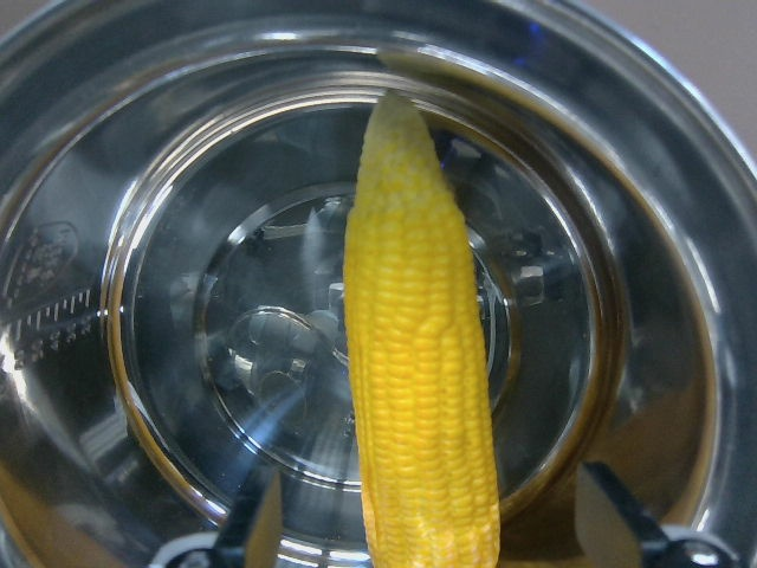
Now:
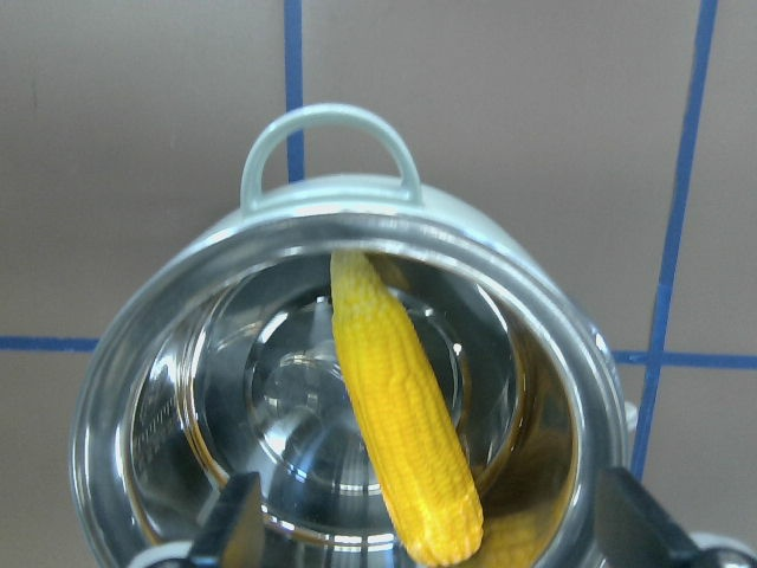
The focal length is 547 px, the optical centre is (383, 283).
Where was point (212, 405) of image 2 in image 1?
[146, 313]
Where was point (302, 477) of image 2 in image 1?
[253, 447]
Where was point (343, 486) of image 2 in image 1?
[309, 474]
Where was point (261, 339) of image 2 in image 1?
[234, 238]
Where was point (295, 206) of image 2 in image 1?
out of view
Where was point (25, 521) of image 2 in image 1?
out of view
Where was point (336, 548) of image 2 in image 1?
[277, 556]
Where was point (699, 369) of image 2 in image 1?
out of view
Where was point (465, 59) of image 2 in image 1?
out of view
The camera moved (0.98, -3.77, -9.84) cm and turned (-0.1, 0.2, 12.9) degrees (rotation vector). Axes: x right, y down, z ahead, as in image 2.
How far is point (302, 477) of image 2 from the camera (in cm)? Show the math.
Same point in image 1: (253, 447)
Lens distortion: small
Without the rotation = (253, 447) rotated by (0.1, -0.2, -12.9) degrees = (291, 471)
Disparity in x = 291 − 302 = -11 px
Pixels from centre = 291 − 383 = -92 px
Depth = (focal length × move right − pixels from centre × move ahead) / disparity = (547 × 0.98 − (-92) × (-9.84)) / (-11) = (536.06 − 905.28) / (-11) = -369.22 / (-11) = 33.6 cm
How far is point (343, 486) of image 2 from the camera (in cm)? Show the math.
Same point in image 1: (309, 474)
Lens distortion: small
Without the rotation = (309, 474) rotated by (0.1, -0.2, -12.9) degrees = (352, 485)
Disparity in x = 352 − 343 = 9 px, too small to triangulate
Depth ≈ 33.7 cm
